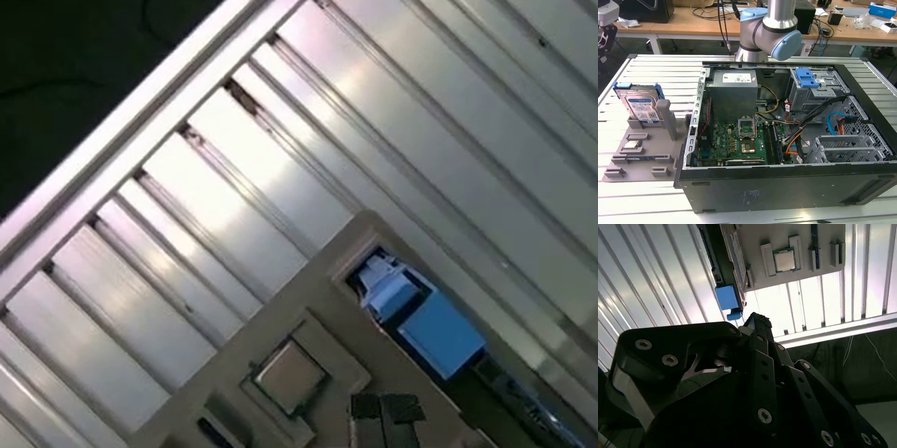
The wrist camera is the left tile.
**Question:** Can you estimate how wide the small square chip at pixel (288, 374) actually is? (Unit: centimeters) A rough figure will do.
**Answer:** about 3 centimeters

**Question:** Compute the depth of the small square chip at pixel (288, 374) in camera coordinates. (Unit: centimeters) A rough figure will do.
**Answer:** about 36 centimeters

